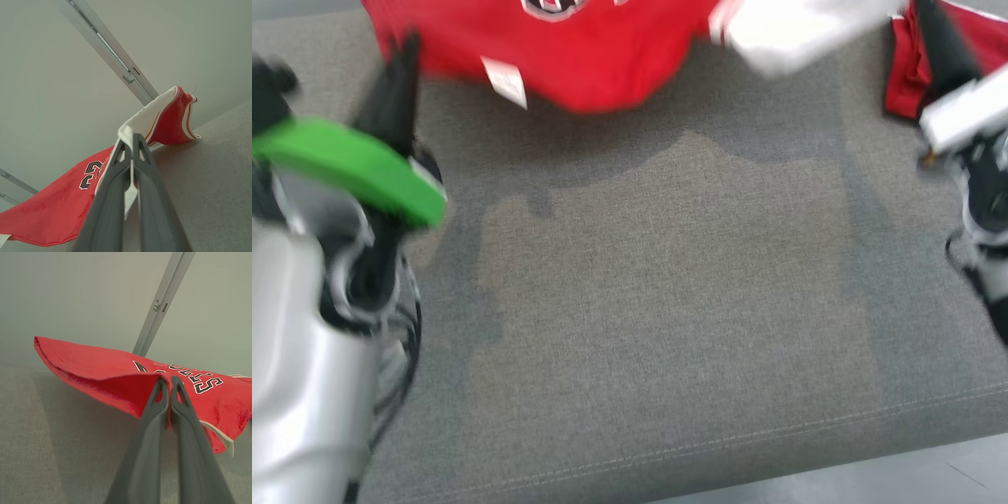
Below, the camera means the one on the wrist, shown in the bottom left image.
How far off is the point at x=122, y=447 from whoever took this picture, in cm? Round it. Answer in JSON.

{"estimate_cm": 27}

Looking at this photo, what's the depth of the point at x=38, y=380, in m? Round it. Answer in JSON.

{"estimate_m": 0.34}

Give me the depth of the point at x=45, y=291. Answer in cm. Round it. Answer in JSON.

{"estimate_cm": 50}

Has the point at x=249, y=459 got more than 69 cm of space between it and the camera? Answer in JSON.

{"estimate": false}

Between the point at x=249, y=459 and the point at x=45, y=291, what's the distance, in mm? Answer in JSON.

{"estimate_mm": 654}

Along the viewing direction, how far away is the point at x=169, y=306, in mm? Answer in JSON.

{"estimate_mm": 572}

